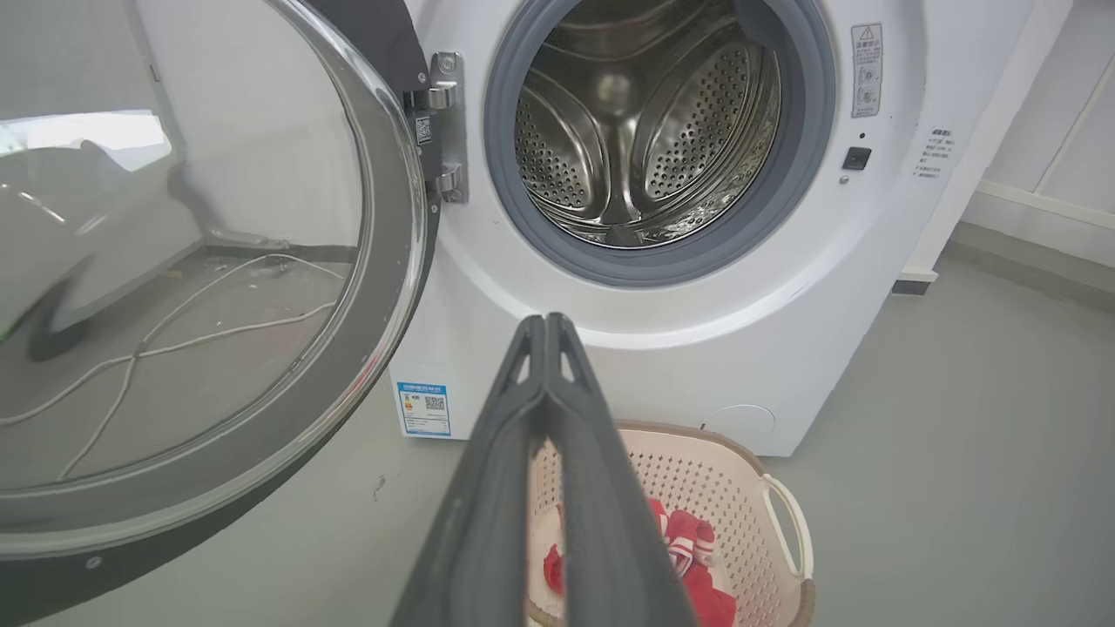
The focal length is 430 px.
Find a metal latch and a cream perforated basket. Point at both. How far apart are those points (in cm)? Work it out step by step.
Metal latch: pixel (435, 105), depth ≈ 38.3 cm
Cream perforated basket: pixel (699, 471), depth ≈ 56.6 cm
Difference across the image ≈ 50.0 cm
Depth difference = 56.6 - 38.3 = 18.3 cm
Total distance = √(difference across the image² + depth difference²) = √(50.0² + 18.3²) = 53.2 cm
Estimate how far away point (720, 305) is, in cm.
52.8
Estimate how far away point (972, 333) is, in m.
1.026
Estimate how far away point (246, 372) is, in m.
0.302
